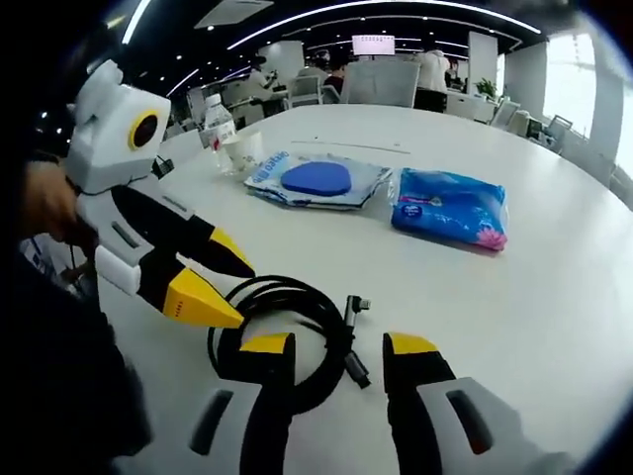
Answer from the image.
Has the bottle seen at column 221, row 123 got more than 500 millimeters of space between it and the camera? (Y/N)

N.

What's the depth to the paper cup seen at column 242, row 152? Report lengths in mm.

Depth: 308 millimeters.

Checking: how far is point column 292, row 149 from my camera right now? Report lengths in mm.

Maybe 440 millimeters.

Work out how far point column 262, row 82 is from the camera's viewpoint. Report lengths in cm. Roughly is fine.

I'd estimate 261 centimeters.

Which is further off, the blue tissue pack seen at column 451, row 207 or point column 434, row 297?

The blue tissue pack seen at column 451, row 207 lies farther out.

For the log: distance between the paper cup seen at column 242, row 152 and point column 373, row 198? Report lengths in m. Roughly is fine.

Roughly 0.23 meters.

